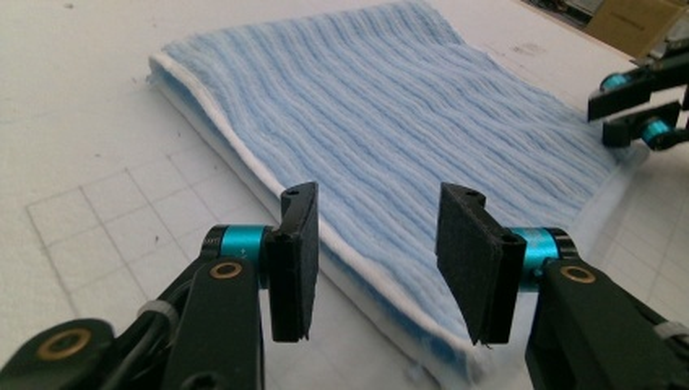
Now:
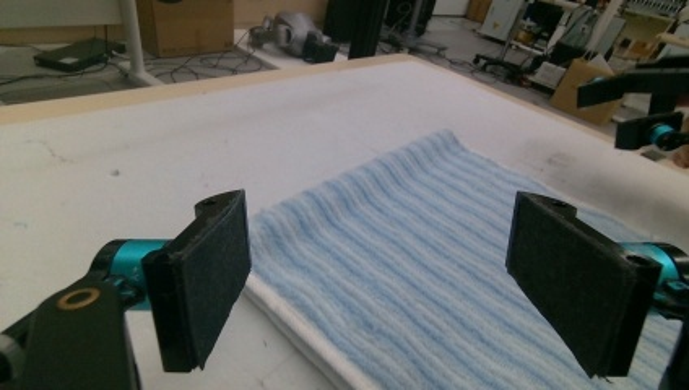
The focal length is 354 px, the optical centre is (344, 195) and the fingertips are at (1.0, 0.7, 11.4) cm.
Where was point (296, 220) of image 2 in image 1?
[246, 63]
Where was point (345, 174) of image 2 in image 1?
[290, 22]
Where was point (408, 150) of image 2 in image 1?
[364, 12]
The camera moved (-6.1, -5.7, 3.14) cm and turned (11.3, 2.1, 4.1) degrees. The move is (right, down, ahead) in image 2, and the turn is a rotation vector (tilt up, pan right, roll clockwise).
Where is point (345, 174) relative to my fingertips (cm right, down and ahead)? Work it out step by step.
In image 1: (290, 22)
Lens distortion: small
Corrected for the turn = (290, 22) rotated by (-11.3, -2.1, -4.1) degrees = (272, 105)
Parallax in x = 272 − 345 = -73 px
Pixels from centre = 272 − 344 = -72 px
Depth = (focal length × move right − pixels from centre × move ahead) ÷ parallax = (354 × (-6.1) − (-72) × 3.14) ÷ (-73) = (-2159.4 − (-226.08)) ÷ (-73) = -1933.32 ÷ (-73) = 26.5 cm
Right of the camera = (x − centre x) × depth ÷ focal length = (345 − 344) × 26.5 ÷ 354 = 0.1 cm
Down from the camera = (y − centre y) × depth ÷ focal length = (174 − 195) × 26.5 ÷ 354 = -1.6 cm
Offset = (right, down, depth) − fingertips = (0.1, -1.6, 26.5) − (1.0, 0.7, 11.4) = (-0.9, -2.3, 15.1) cm
Between the fingers? no
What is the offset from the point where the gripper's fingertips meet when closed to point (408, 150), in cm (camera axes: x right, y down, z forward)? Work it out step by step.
In image 1: (364, 12)
Lens distortion: small
Corrected for the turn = (364, 12) rotated by (-11.3, -2.1, -4.1) degrees = (340, 93)
Parallax in x = 340 − 408 = -68 px
Pixels from centre = 340 − 344 = -4 px
Depth = (focal length × move right − pixels from centre × move ahead) ÷ parallax = (354 × (-6.1) − (-4) × 3.14) ÷ (-68) = (-2159.4 − (-12.56)) ÷ (-68) = -2146.84 ÷ (-68) = 31.6 cm
Right of the camera = (x − centre x) × depth ÷ focal length = (408 − 344) × 31.6 ÷ 354 = 5.7 cm
Down from the camera = (y − centre y) × depth ÷ focal length = (150 − 195) × 31.6 ÷ 354 = -4.0 cm
Offset = (right, down, depth) − fingertips = (5.7, -4.0, 31.6) − (1.0, 0.7, 11.4) = (4.7, -4.7, 20.2) cm
Between the fingers? no
